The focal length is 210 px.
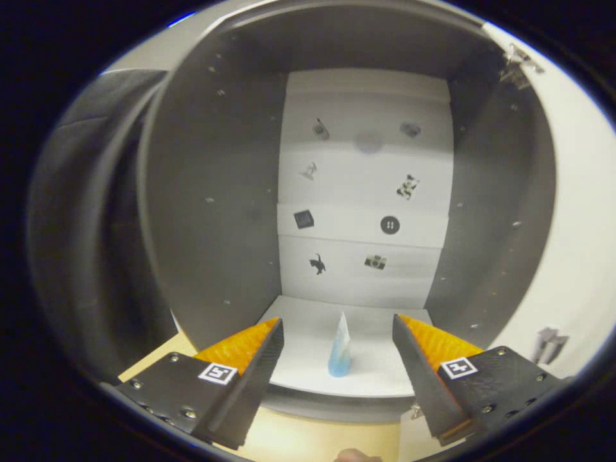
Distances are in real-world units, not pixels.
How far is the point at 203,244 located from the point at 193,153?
0.388 ft

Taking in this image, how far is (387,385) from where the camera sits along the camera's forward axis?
7.63 inches

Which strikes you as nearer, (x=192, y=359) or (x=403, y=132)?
(x=192, y=359)

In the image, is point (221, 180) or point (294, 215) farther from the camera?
point (294, 215)

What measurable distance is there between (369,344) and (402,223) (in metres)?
0.253

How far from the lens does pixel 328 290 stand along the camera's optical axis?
1.406 feet

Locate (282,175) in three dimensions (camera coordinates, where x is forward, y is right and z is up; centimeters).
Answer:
(39.9, -5.2, 12.4)

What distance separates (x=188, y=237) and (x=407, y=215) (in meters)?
0.345

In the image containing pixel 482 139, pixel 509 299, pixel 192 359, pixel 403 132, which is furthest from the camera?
pixel 403 132

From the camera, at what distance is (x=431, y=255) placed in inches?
13.99

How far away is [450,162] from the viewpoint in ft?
1.003

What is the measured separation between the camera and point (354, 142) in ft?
1.148

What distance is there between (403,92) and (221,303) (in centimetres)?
52.5

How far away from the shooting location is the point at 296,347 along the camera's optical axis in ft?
0.942

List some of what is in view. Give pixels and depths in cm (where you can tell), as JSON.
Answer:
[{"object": "metal hinge", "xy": [520, 64]}, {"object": "light wooden tabletop", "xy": [308, 439]}, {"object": "cabinet", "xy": [212, 193], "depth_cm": 23.3}]

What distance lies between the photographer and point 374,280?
396mm

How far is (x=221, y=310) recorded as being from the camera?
0.832 feet

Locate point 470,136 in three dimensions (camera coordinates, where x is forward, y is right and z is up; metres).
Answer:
(0.231, 0.252, 0.184)
